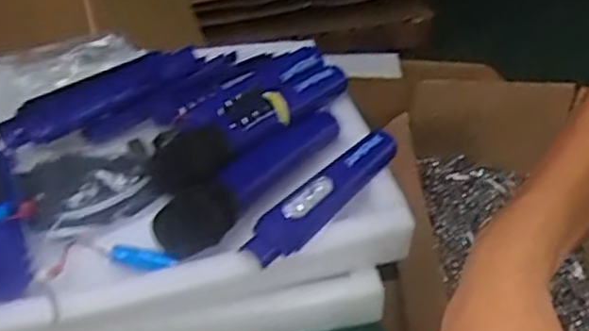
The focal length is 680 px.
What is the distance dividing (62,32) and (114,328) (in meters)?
1.050

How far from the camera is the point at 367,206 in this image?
0.544m

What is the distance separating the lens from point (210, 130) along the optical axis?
570 millimetres

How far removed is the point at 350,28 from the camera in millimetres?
2289

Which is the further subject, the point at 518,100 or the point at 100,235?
the point at 518,100

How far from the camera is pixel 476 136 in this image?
1133 millimetres

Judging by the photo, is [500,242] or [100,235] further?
[100,235]

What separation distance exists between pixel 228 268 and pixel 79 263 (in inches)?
4.25

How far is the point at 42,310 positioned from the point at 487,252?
303 mm

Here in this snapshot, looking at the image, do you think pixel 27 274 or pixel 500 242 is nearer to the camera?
pixel 500 242

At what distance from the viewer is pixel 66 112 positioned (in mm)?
603

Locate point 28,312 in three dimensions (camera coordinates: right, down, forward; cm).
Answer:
(-18.0, 10.0, 47.0)

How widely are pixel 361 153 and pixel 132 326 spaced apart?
0.733 feet

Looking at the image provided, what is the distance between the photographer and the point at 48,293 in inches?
18.78

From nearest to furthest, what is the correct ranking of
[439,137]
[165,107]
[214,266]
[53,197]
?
[214,266] → [53,197] → [165,107] → [439,137]

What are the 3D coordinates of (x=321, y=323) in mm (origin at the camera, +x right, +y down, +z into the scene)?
(22, 127, 541)

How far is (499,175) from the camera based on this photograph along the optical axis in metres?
1.145

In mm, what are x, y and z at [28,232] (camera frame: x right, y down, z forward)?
(-198, 50, 518)

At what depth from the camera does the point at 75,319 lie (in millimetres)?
478

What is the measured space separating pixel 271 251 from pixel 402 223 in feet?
0.356

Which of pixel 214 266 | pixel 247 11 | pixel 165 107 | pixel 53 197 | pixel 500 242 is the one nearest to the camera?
pixel 500 242

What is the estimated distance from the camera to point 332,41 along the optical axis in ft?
7.603

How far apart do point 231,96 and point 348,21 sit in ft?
5.674
